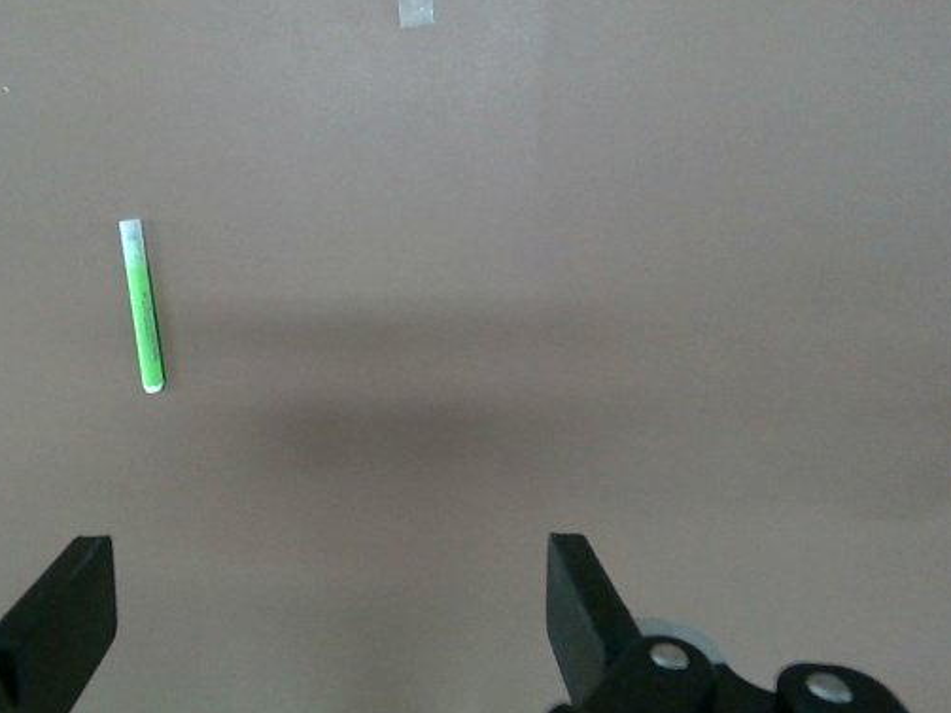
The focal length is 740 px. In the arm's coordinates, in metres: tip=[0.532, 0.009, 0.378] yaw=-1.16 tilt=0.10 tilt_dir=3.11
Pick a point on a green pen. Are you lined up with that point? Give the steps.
Green pen: pixel (131, 227)
Spot straight below the gripper: (387, 261)
Offset right in the picture ≈ -0.188 m
Offset up in the picture ≈ 0.029 m
Picture right, in the arm's axes = (cos(yaw), sin(yaw)) = (cos(-1.16), sin(-1.16)) = (0.399, -0.917)
Picture up, in the arm's axes = (-sin(yaw), cos(yaw)) = (0.917, 0.399)
Move = offset right × picture right + offset up × picture up = -0.188 × (0.399, -0.917) + 0.029 × (0.917, 0.399) = (-0.048, 0.184) m
New position = tip + move = (0.532, 0.009) + (-0.048, 0.184) = (0.484, 0.193) m
Distance to move = √((-0.048)² + 0.184²) = 0.190 m
Lined up (within 0.02 m)? 0.190 ≥ 0.02, so no
